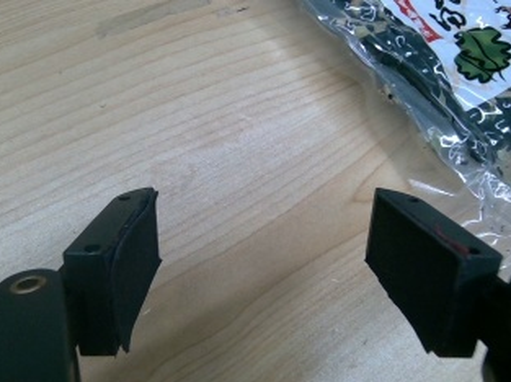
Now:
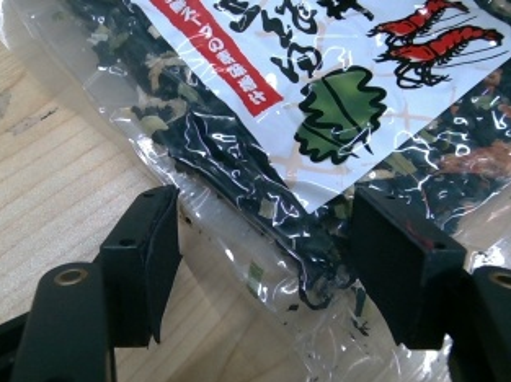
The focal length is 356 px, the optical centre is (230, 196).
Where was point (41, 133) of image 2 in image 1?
[237, 19]
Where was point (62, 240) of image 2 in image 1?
[251, 87]
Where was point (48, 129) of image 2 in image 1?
[242, 18]
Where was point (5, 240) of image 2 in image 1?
[211, 78]
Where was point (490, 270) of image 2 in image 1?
on the gripper
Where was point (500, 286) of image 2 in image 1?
on the gripper
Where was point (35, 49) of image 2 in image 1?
out of view
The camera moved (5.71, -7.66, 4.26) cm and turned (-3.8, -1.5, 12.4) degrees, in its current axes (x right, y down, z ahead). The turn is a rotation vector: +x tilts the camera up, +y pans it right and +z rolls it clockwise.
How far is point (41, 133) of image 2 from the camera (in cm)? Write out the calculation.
Same point in image 1: (237, 19)
Lens distortion: small
With the camera's turn undone = (237, 19) rotated by (3.8, 1.5, -12.4) degrees = (205, -9)
Shift in x = 205 - 41 = 164 px
Pixels from centre = 205 - 230 = -25 px
Depth = (focal length · move right - pixels from centre · move ahead) / shift = (356 · 5.71 - (-25) · 4.26) / 164 = (2032.76 - (-106.5)) / 164 = 2139.26 / 164 = 13.0 cm
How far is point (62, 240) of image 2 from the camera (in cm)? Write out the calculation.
Same point in image 1: (251, 87)
Lens distortion: small
With the camera's turn undone = (251, 87) rotated by (3.8, 1.5, -12.4) degrees = (234, 58)
Shift in y = 58 - 240 = -182 px
Pixels from centre = 58 - 196 = -138 px
Depth = (focal length · move down - pixels from centre · move ahead) / shift = (356 · (-7.66) - (-138) · 4.26) / (-182) = (-2726.96 - (-587.88)) / (-182) = -2139.08 / (-182) = 11.8 cm
